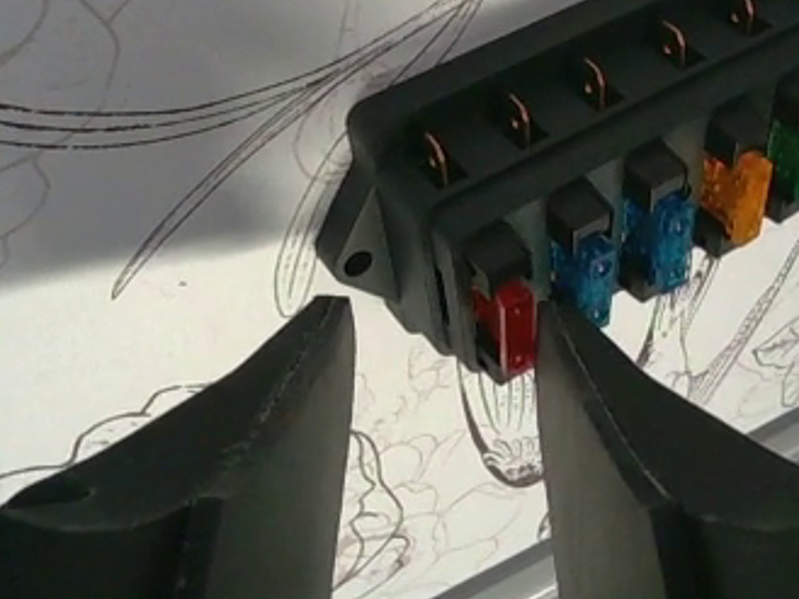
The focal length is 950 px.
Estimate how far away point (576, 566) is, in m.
0.11
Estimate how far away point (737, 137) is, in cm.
15.3
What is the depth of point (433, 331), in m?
0.16
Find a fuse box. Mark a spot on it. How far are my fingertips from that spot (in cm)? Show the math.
Where the fingertips would meet: at (412, 317), depth ≈ 15.0 cm
Fuse box: at (608, 163), depth ≈ 14.7 cm
Forward = object depth - fingertip depth = 14.7 - 15.0 = -0.3 cm
Right of the fingertips ≈ 3.0 cm
Down from the fingertips ≈ -2.4 cm
Straight-line distance = √(forward² + right² + down²) = √((-0.3)² + 3.0² + (-2.4)²) = 3.9 cm
